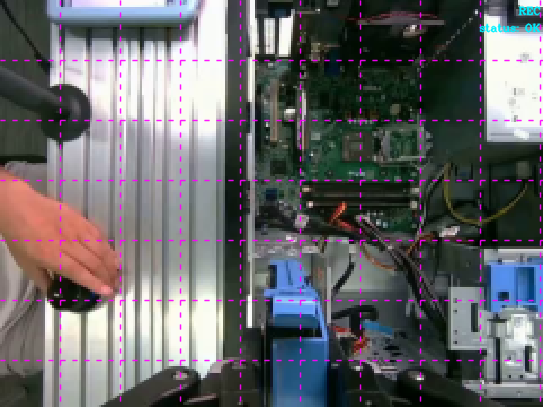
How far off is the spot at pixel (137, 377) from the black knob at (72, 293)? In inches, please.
Around 6.2 inches.
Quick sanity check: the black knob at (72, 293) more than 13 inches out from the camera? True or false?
True.
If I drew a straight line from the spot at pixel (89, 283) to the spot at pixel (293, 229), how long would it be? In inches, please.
Around 10.7 inches.
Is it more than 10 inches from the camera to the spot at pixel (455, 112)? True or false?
True.
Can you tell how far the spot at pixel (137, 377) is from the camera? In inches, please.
Around 19.0 inches.
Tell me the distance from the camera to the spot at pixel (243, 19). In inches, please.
Around 12.4 inches.
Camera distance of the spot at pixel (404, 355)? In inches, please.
Around 16.0 inches.
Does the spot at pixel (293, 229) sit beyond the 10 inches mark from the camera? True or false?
True.
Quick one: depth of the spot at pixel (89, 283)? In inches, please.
Around 16.9 inches.
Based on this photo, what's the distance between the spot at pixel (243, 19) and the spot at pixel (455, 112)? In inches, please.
Around 10.3 inches.
